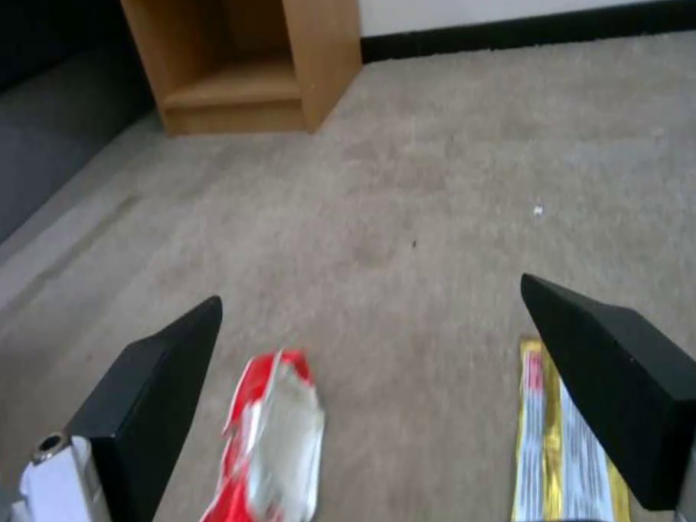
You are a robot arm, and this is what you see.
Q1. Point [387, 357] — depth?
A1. 36.8 cm.

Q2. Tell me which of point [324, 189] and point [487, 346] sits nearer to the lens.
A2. Point [487, 346].

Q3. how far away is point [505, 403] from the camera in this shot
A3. 31.6 cm.

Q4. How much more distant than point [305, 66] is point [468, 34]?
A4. 14.7 cm.

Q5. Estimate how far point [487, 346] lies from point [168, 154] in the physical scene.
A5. 73.2 cm.

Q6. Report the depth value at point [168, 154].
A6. 81.5 cm.

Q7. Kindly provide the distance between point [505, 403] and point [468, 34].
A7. 73.5 cm.

